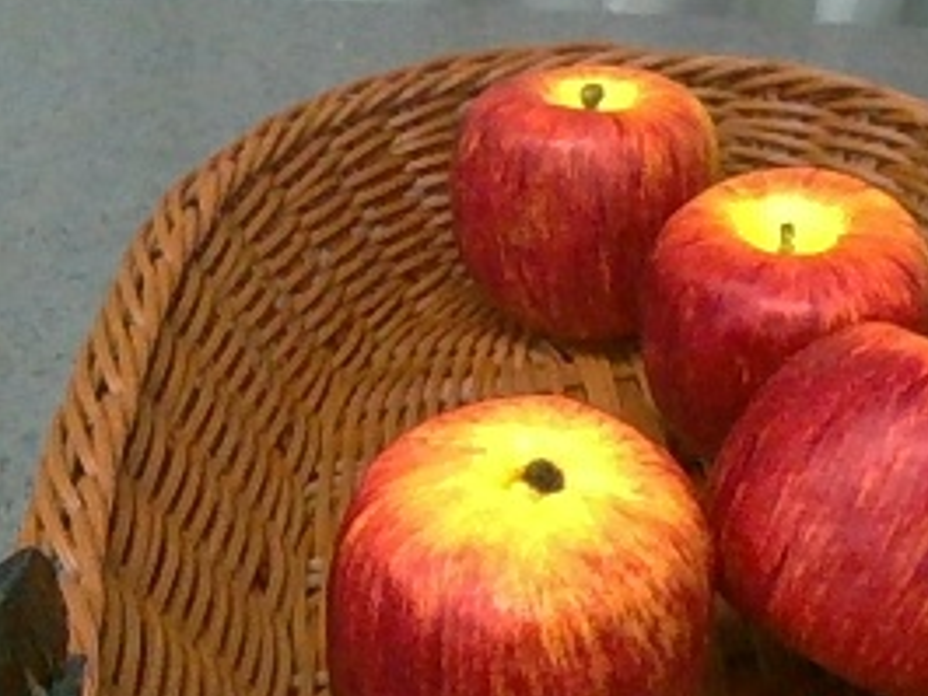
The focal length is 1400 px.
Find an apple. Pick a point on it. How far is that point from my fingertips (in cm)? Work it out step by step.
Where the fingertips would meet: at (641, 525), depth ≈ 10.2 cm
Apple: at (520, 568), depth ≈ 22.0 cm
Ahead = object depth - fingertip depth = 22.0 - 10.2 = 11.8 cm
Right of the fingertips ≈ -0.7 cm
Down from the fingertips ≈ 2.8 cm
Total distance = √(ahead² + right² + down²) = √(11.8² + (-0.7)² + 2.8²) = 12.1 cm
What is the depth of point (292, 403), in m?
0.341
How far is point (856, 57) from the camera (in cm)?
62.4
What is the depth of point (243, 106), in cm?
54.7
